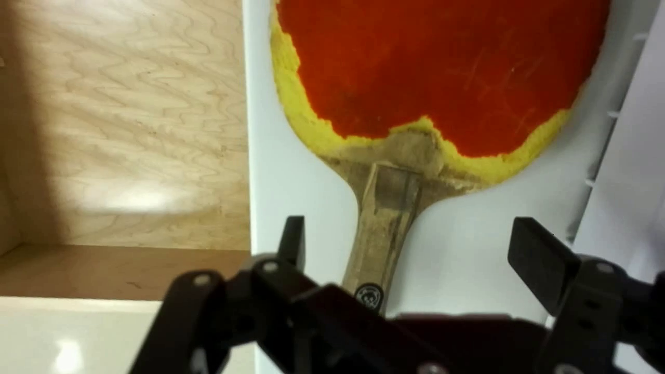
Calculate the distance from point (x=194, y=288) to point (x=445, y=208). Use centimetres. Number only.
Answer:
14.9
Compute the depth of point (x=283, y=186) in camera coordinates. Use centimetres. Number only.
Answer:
20.0
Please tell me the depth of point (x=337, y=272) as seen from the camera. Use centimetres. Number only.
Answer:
22.3
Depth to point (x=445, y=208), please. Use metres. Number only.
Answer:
0.213
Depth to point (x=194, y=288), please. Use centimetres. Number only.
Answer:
10.3
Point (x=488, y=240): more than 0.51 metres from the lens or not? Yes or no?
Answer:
No
